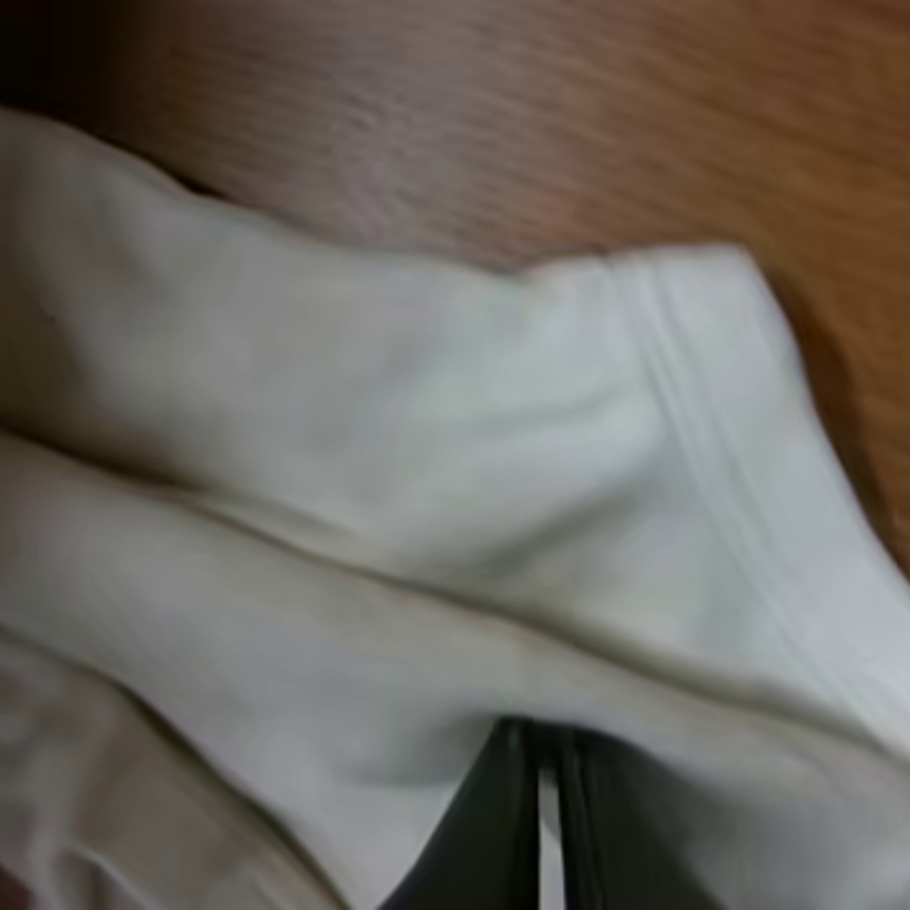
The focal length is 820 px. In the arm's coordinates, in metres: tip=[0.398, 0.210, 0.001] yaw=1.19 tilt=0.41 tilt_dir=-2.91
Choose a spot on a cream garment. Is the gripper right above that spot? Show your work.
Cream garment: at (390, 496)
Where the gripper would land: (581, 721)
Gap right in the image ≈ -0.026 m
Gap up in the image ≈ 0.028 m
Image right, in the arm's axes = (cos(yaw), sin(yaw)) = (cos(1.19), sin(1.19)) = (0.372, 0.928)
Image up, in the arm's axes = (-sin(yaw), cos(yaw)) = (-0.928, 0.372)
Move = gap right × image right + gap up × image up = -0.026 × (0.372, 0.928) + 0.028 × (-0.928, 0.372) = (-0.036, -0.014) m
New position = tip + move = (0.398, 0.210) + (-0.036, -0.014) = (0.362, 0.196) m
Distance to move = √((-0.036)² + (-0.014)²) = 0.039 m
Lined up (within 0.02 m)? 0.039 ≥ 0.02, so no
